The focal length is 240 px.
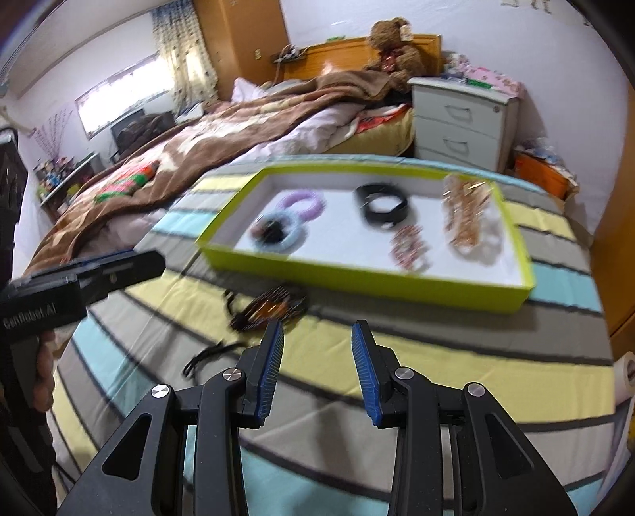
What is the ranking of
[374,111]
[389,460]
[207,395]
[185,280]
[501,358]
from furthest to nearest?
1. [374,111]
2. [185,280]
3. [501,358]
4. [389,460]
5. [207,395]

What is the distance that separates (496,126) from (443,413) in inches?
36.64

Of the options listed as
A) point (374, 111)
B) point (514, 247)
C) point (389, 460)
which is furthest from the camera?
point (374, 111)

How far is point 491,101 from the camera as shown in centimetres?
51.6

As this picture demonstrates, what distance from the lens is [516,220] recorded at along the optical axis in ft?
0.668

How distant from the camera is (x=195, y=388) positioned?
0.234ft

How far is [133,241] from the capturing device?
0.473 metres

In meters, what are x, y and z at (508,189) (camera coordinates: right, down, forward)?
(0.260, -0.105, 0.242)

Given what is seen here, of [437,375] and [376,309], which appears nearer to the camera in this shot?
[437,375]

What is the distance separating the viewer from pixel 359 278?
0.531ft

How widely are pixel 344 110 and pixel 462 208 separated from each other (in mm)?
777

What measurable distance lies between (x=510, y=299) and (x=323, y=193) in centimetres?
22.3

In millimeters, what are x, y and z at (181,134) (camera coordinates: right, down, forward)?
(-712, -703, 1014)

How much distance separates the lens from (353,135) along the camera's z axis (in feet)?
2.506

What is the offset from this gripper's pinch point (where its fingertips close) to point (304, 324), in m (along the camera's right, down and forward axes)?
(-0.009, 0.004, 0.041)

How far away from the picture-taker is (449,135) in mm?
738

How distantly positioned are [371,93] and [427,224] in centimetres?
96.0

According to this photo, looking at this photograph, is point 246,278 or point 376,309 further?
point 246,278

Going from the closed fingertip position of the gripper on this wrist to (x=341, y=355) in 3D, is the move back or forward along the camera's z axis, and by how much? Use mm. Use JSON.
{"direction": "forward", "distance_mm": 21}

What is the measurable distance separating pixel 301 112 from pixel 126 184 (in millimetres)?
675

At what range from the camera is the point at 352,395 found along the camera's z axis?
0.429ft

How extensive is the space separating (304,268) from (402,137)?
0.939m

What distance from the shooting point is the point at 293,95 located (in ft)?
3.486

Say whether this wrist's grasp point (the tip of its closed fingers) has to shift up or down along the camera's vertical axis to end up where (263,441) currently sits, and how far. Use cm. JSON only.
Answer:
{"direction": "down", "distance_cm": 6.8}

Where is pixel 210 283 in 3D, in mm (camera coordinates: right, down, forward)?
(-97, 15, 212)

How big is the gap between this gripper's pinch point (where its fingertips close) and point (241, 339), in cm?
7.1

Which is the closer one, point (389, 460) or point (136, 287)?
point (389, 460)
